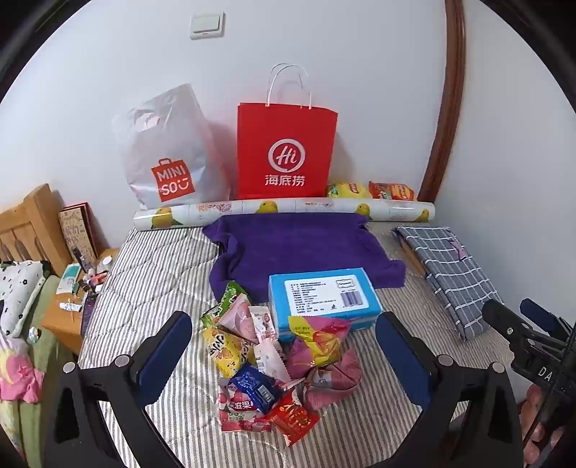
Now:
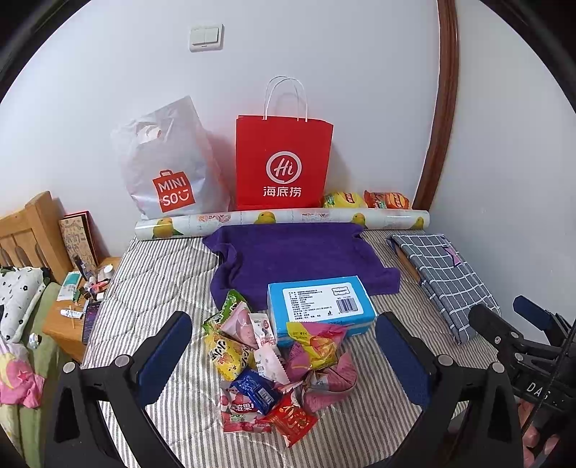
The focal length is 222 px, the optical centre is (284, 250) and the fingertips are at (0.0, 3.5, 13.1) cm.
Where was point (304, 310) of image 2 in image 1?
[307, 303]
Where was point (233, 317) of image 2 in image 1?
[232, 310]
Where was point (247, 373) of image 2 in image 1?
[246, 369]
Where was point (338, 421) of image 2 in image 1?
[341, 419]
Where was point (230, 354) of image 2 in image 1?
[229, 349]
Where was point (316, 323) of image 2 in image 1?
[319, 317]
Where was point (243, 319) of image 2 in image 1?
[243, 312]
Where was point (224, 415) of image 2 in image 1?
[222, 413]
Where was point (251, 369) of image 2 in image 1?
[251, 365]
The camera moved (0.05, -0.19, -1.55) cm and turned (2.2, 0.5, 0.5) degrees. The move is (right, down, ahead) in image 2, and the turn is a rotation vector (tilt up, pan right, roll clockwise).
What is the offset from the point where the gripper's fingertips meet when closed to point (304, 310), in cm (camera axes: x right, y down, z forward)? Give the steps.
In image 1: (307, 303)
Lens distortion: small
Without the rotation = (307, 303) rotated by (-2.2, -0.5, -0.5) degrees = (306, 312)
Parallax in x = 306 - 304 = 2 px, too small to triangulate
Estimated depth ≈ 30.7 cm
Right of the camera ≈ 2.9 cm
Down from the camera ≈ 8.5 cm
Offset = (right, down, depth) - fingertips = (2.9, 8.5, 30.7) - (0.0, 3.5, 13.1) = (2.9, 5.0, 17.6) cm
If I closed now, would that point be between the fingertips? no
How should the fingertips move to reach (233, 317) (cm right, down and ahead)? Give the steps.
In image 1: (232, 310)
Lens distortion: small
Without the rotation = (232, 310) rotated by (-2.2, -0.5, -0.5) degrees = (230, 320)
Parallax in x = 230 - 233 = -3 px, too small to triangulate
Estimated depth ≈ 29.8 cm
Right of the camera ≈ -7.2 cm
Down from the camera ≈ 9.5 cm
Offset = (right, down, depth) - fingertips = (-7.2, 9.5, 29.8) - (0.0, 3.5, 13.1) = (-7.2, 6.0, 16.7) cm
If I closed now, would that point be between the fingertips? no
